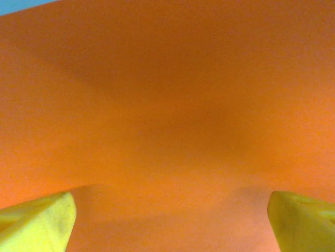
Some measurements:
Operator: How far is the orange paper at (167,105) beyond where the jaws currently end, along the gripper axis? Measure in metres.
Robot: 0.022 m
